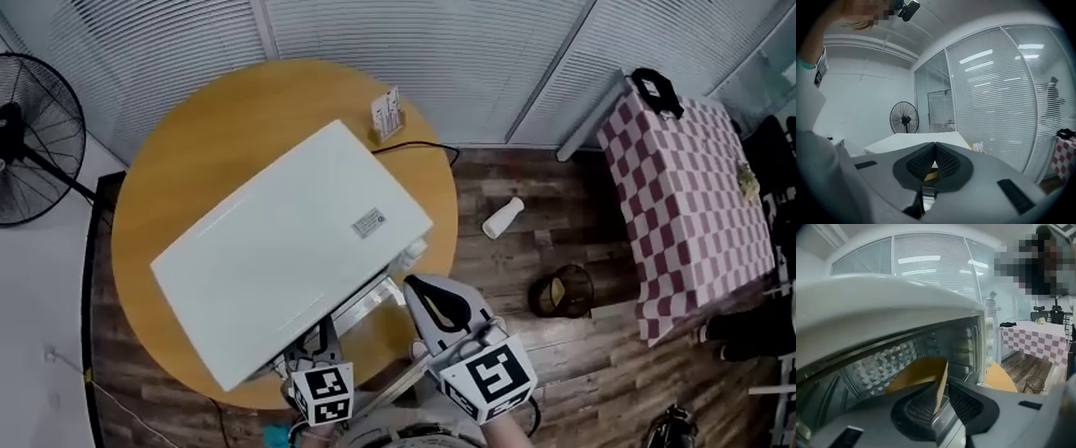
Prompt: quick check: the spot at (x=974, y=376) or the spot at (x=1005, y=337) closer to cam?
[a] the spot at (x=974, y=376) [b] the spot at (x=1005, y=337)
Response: a

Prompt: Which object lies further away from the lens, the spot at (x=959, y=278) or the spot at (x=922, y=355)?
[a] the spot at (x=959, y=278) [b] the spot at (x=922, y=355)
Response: a

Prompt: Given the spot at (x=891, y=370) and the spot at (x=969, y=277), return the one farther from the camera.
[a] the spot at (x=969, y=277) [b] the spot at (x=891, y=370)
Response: a

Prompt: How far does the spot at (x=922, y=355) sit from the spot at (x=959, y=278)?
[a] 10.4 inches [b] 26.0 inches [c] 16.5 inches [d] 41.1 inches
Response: d

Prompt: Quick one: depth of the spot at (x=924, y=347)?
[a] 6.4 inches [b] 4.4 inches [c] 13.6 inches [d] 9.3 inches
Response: c

